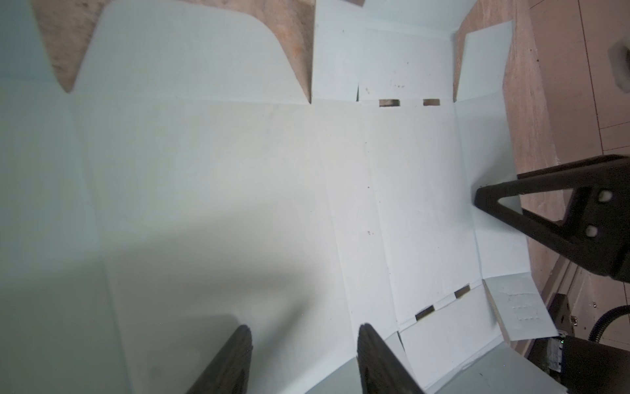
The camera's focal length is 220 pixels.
Fingertips to the box seen at column 206, row 204, what's the distance?
A: 0.067 m
B: 0.026 m
C: 0.106 m
D: 0.042 m
Answer: A
